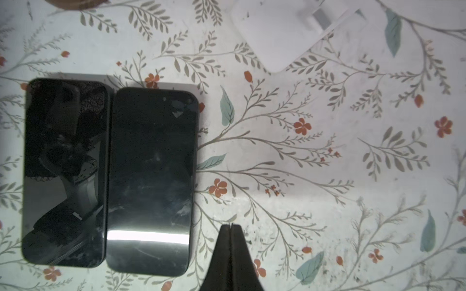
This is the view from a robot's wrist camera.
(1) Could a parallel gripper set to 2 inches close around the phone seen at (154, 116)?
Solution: No
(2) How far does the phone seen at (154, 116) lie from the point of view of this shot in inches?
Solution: Approximately 5.3 inches.
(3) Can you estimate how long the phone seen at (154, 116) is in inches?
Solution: I'd guess 5.7 inches.
